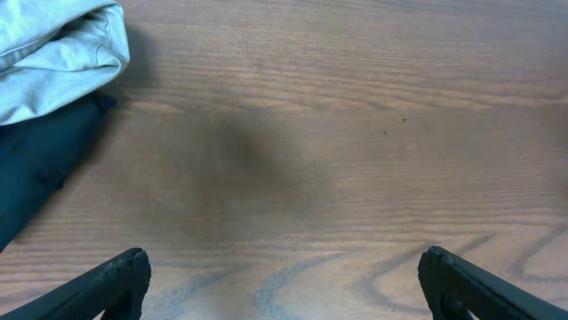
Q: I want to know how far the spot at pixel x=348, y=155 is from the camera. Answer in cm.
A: Somewhere near 36.2 cm.
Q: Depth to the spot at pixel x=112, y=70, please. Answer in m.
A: Depth: 0.245 m.
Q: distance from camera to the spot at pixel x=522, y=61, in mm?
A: Roughly 478 mm from the viewpoint.
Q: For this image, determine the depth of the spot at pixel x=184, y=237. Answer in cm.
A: Close to 29.7 cm.
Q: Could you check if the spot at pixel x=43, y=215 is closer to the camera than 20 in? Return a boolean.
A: True
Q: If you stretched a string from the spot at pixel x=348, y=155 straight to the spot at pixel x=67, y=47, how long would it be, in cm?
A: Looks like 30.0 cm.
